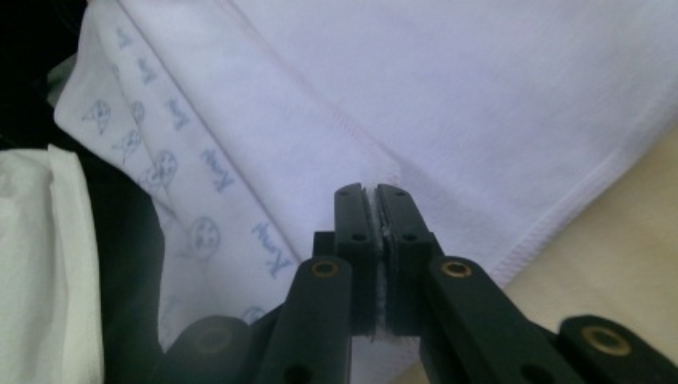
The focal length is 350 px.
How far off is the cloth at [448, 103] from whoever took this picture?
Maybe 147 mm.
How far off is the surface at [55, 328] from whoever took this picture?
Maybe 199 mm.
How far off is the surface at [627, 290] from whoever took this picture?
Maybe 128 mm.
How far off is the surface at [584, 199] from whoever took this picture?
Maybe 114 mm.
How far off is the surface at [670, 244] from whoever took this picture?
Maybe 131 mm.
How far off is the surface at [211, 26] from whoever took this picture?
Maybe 187 mm.
